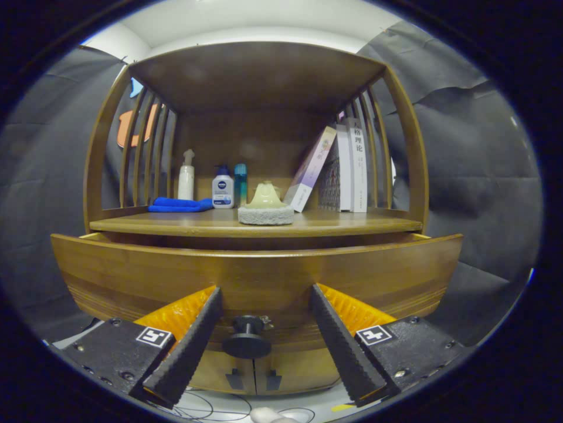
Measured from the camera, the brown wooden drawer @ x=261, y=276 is 6 in away.
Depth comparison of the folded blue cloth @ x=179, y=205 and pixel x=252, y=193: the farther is pixel x=252, y=193.
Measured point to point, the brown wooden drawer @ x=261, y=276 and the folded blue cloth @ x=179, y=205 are 14 in apart.
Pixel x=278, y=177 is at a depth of 22 in.
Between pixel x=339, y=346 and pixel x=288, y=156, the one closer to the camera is pixel x=339, y=346.
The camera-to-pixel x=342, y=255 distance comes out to 6 in.
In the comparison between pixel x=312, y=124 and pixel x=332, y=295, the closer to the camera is pixel x=332, y=295.
